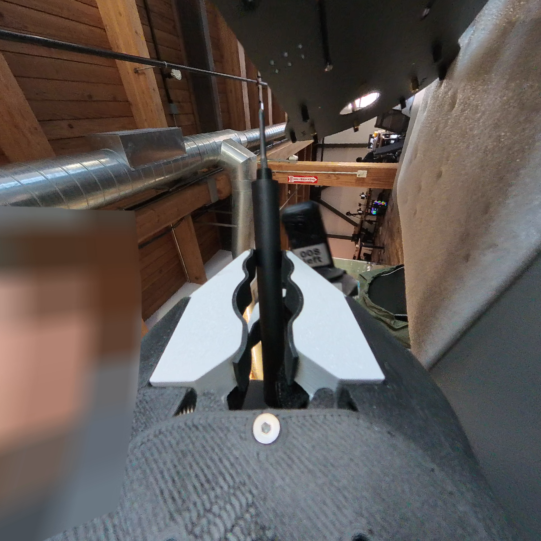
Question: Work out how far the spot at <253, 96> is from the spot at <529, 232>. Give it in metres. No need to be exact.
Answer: About 5.32 metres.

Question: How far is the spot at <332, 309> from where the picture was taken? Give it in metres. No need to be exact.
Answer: Looks like 0.09 metres.

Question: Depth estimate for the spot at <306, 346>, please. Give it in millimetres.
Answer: I'd estimate 73 millimetres.

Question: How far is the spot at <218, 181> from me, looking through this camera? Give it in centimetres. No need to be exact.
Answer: Roughly 292 centimetres.

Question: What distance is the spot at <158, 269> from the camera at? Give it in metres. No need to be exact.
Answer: 3.04 metres or so.

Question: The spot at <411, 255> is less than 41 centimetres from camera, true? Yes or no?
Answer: yes

